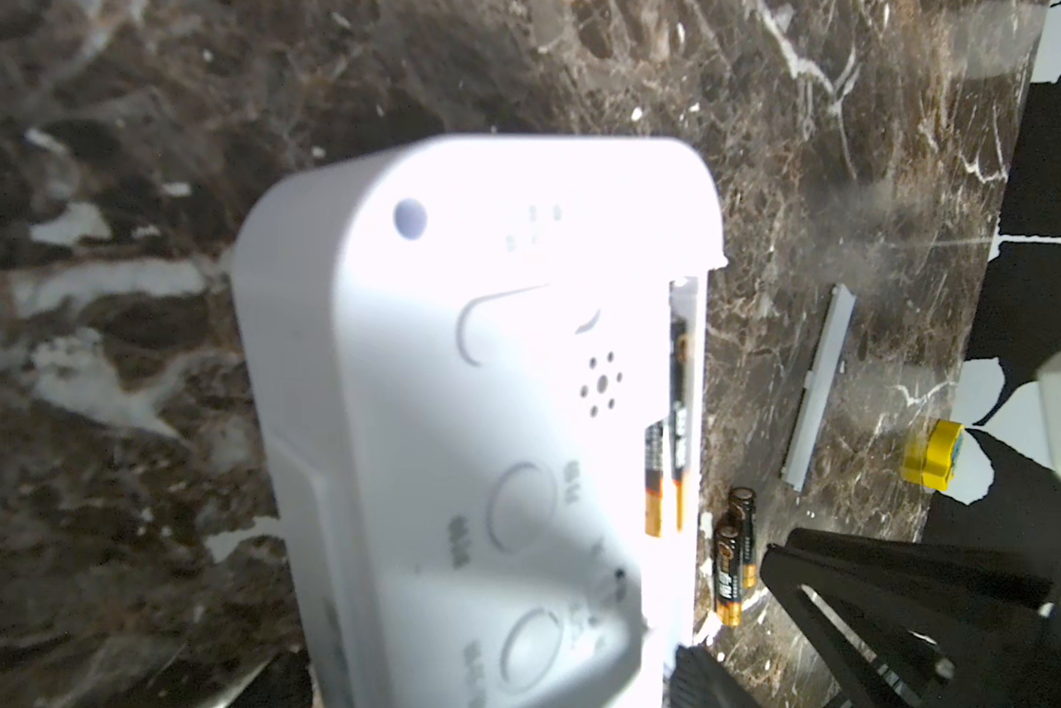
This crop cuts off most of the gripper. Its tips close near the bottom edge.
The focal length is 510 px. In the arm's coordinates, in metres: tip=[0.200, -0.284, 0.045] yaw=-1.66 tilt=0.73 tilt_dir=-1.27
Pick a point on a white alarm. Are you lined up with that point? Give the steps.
White alarm: at (463, 383)
Spot straight below the gripper: (482, 670)
Error right in the image ~ -0.015 m
Error up in the image ~ 0.057 m
Image right, in the arm's axes = (cos(yaw), sin(yaw)) = (cos(-1.66), sin(-1.66)) = (-0.089, -0.996)
Image up, in the arm's axes = (-sin(yaw), cos(yaw)) = (0.996, -0.089)
Move = error right * image right + error up * image up = -0.015 * (-0.089, -0.996) + 0.057 * (0.996, -0.089) = (0.058, 0.010) m
New position = tip + move = (0.200, -0.284) + (0.058, 0.010) = (0.258, -0.274) m
Length of the move = sqrt(0.058**2 + 0.010**2) = 0.059 m
Lined up (within 0.02 m)? 0.059 >= 0.02, so no
